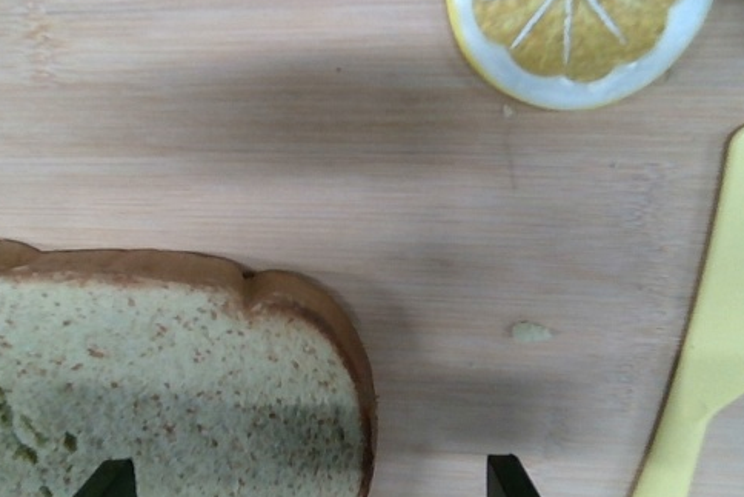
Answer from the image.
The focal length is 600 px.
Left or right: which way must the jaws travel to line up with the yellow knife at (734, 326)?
Right, no doubt.

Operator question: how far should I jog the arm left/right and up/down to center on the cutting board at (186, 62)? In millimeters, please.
Translate 32 millimetres to the left and 108 millimetres up.

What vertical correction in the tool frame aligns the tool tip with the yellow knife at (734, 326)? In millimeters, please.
Roughly 40 millimetres up.

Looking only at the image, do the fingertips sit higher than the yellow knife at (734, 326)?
No.

